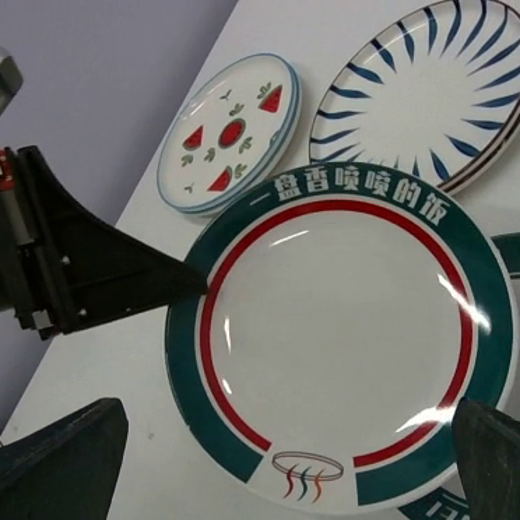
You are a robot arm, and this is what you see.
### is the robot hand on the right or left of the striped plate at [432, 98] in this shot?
left

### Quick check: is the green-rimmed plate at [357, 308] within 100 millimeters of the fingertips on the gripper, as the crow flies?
no

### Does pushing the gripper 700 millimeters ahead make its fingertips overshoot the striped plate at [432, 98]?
yes

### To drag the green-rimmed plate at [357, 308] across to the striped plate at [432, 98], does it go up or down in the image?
up

